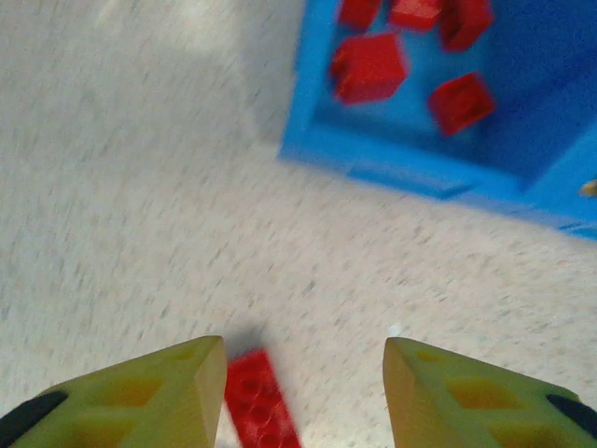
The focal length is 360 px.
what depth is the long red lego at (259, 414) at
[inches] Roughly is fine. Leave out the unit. 8
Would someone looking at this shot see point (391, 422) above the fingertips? no
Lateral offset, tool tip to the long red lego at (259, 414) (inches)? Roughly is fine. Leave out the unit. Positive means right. -1
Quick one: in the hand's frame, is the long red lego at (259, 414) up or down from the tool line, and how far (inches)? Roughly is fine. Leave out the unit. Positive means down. +5
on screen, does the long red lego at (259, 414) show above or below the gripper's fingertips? below
